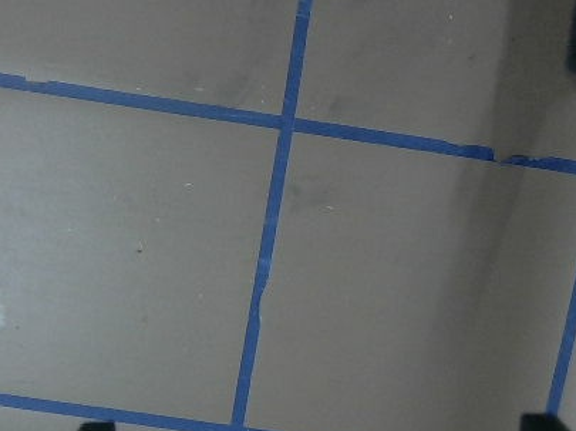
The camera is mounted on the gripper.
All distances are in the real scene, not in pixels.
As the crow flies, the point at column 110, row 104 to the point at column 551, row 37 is 319 mm.
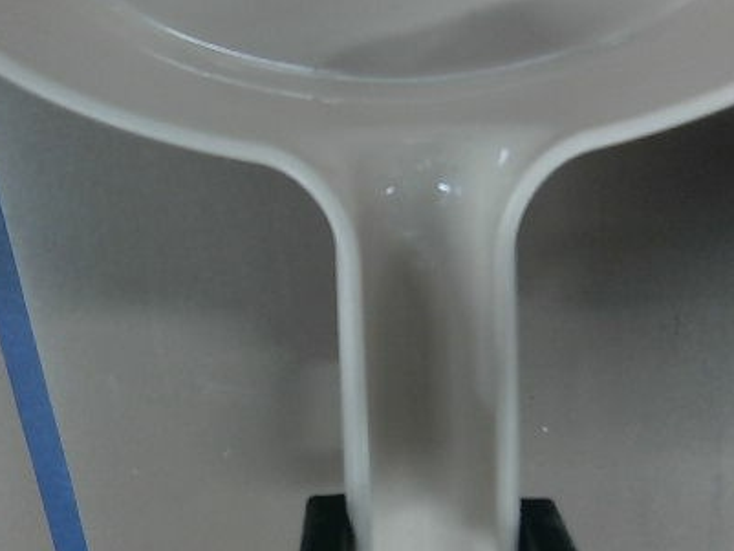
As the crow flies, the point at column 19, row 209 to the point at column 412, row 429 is 122 mm.
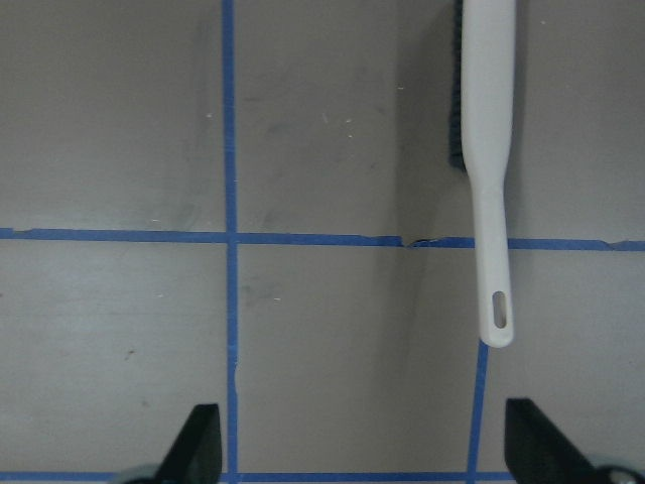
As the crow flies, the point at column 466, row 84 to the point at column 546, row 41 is 102 mm.
